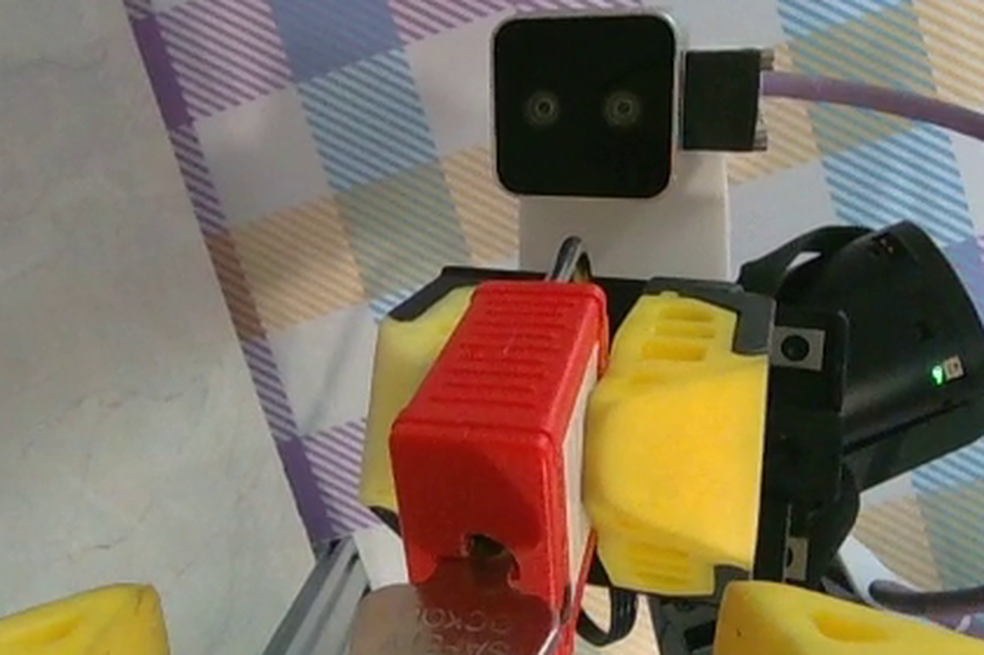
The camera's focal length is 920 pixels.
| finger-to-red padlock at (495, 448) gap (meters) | 0.02 |
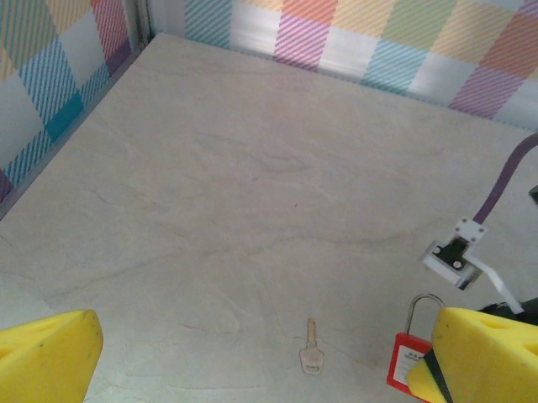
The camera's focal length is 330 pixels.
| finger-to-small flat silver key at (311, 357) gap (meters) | 0.27 |
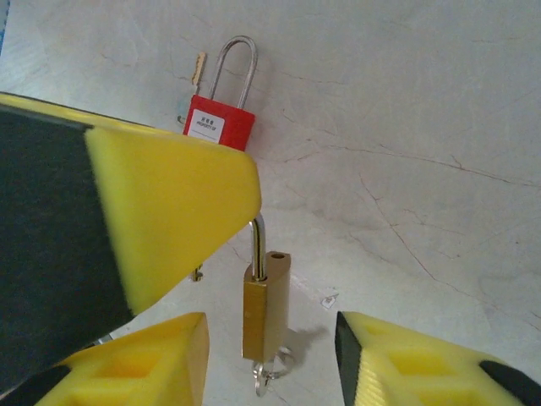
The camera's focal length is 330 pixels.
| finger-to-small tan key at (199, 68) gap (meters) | 0.19 |
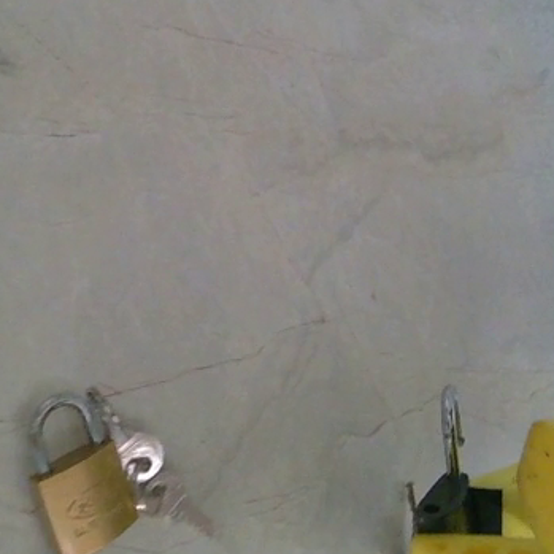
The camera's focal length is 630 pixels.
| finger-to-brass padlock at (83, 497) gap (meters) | 0.09 |
